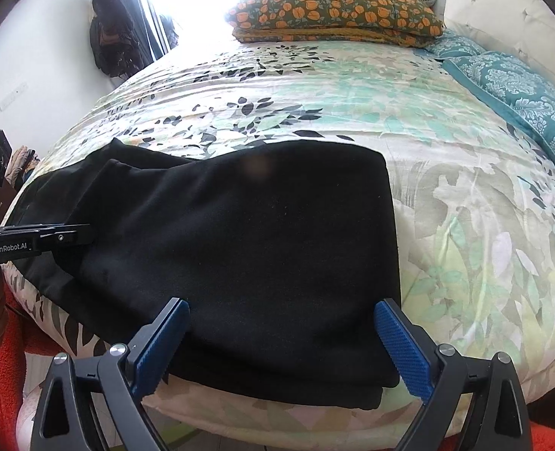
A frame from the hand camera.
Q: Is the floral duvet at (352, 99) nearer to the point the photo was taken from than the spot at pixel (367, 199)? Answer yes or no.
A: No
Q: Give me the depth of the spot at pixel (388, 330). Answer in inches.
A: 3.5 inches
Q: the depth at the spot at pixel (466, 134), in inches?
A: 9.8 inches
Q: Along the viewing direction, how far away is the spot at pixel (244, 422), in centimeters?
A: 11.0 centimeters
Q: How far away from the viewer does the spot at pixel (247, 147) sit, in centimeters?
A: 26.2 centimeters
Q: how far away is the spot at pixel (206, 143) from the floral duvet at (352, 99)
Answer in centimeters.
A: 25.0 centimeters
